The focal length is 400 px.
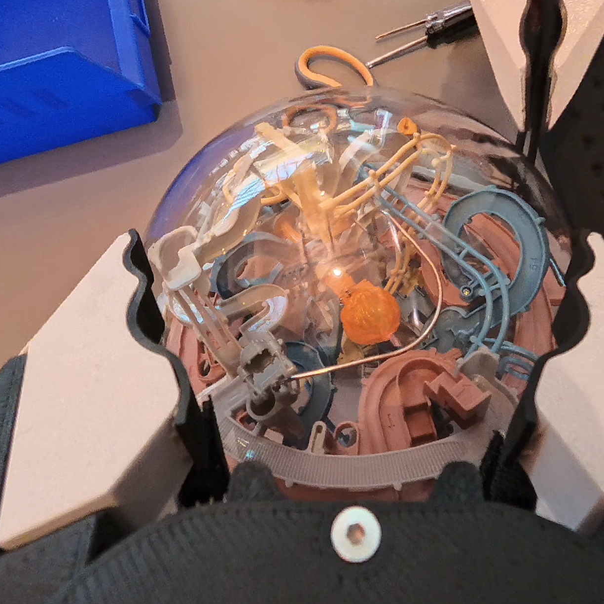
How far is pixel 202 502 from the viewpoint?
0.494ft

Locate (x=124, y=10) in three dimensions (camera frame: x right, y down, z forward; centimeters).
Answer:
(-12.5, -21.3, 28.9)

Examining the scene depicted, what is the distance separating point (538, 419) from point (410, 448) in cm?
6.4

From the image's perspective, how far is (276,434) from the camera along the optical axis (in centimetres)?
13.5

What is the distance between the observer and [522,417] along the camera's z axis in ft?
0.218

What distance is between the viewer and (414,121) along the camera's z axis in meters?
0.149

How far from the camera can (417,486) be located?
4.83 inches

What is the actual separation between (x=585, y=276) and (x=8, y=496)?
11.9cm

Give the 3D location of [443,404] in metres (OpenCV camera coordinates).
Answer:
(0.046, 0.032, 0.123)

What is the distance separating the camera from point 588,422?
0.062 m

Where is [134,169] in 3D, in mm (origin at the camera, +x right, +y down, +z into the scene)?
(-131, -110, 337)

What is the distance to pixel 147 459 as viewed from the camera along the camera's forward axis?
0.227ft

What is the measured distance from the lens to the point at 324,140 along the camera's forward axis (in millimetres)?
147

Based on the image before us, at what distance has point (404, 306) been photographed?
132mm
